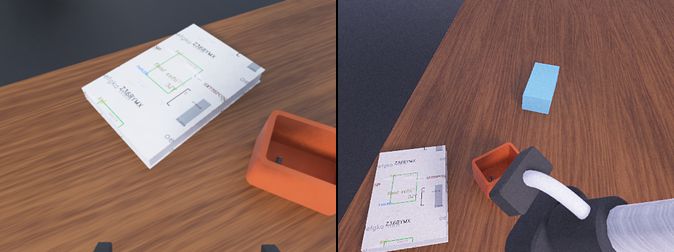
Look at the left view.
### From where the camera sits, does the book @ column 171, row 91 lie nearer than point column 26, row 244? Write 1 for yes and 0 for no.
0

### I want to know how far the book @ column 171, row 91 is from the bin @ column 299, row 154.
6.5 inches

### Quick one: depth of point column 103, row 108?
11.7 inches

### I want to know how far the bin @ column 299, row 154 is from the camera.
11.1 inches

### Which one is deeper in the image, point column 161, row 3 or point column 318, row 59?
Point column 161, row 3

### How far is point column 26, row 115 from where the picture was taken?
12.6 inches

